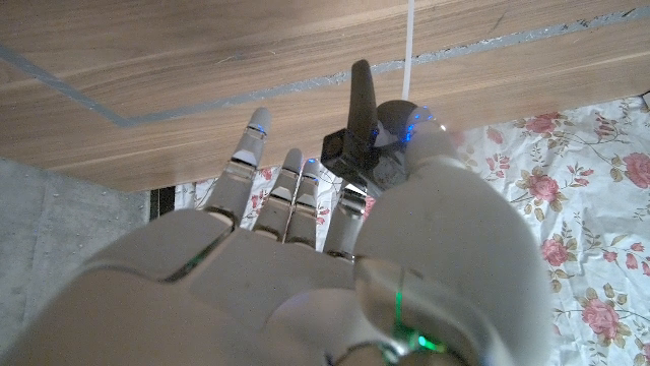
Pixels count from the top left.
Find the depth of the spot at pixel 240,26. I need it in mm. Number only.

235

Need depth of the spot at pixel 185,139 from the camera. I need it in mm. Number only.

402

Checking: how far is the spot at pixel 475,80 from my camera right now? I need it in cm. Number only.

38.7

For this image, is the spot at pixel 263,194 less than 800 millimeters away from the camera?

yes

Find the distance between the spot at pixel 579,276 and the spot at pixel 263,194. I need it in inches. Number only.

26.8

